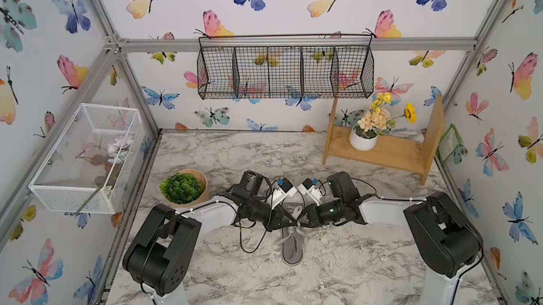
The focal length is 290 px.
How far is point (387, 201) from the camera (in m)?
0.654
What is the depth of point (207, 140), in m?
1.208
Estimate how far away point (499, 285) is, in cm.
88.5
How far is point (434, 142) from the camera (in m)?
0.897
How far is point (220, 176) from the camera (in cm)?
109.2
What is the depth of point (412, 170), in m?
1.032
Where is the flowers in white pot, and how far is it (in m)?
(377, 121), 0.922 m
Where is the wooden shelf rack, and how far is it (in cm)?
(415, 154), 106.2 cm
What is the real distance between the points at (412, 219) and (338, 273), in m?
0.409
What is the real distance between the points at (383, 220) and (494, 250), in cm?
53.6
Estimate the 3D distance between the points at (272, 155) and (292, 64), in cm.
35.9
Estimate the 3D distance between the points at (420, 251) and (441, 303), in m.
0.143
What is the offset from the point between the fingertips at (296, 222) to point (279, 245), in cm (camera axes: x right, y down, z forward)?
-4.9, 7.8, 3.1
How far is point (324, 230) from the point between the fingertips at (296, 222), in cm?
13.1
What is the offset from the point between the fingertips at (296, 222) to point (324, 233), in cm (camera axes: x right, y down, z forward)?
9.7, 5.2, 7.1
